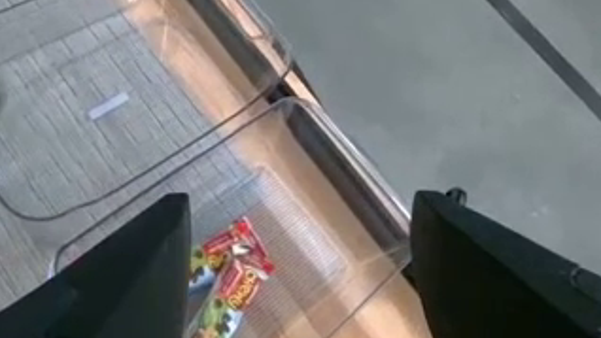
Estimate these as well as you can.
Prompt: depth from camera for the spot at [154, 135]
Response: 0.55m.

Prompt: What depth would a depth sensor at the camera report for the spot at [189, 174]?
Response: 0.55m.

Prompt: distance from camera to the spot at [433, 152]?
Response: 1.74m.

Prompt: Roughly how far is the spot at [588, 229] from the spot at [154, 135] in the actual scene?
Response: 1.53m.

